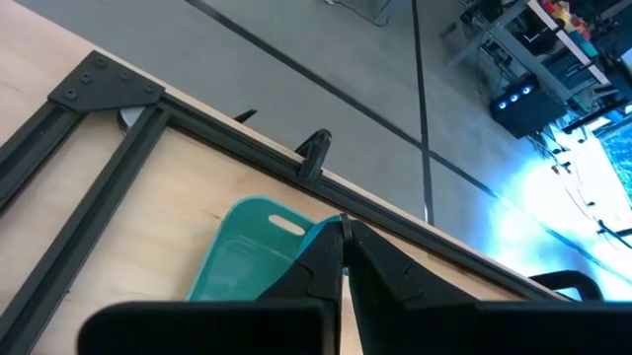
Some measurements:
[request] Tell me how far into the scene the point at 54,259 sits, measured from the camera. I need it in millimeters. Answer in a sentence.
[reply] The camera sees the point at 54,259 at a depth of 193mm.
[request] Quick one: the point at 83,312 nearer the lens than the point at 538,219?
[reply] yes
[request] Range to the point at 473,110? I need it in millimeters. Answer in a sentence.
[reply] The distance from the camera to the point at 473,110 comes out to 3228mm.
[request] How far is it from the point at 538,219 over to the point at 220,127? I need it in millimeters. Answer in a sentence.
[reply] The distance from the point at 538,219 to the point at 220,127 is 3381mm.
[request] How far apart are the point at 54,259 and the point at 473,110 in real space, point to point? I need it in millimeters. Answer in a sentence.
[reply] Going straight from the point at 54,259 to the point at 473,110 covers 3579mm.
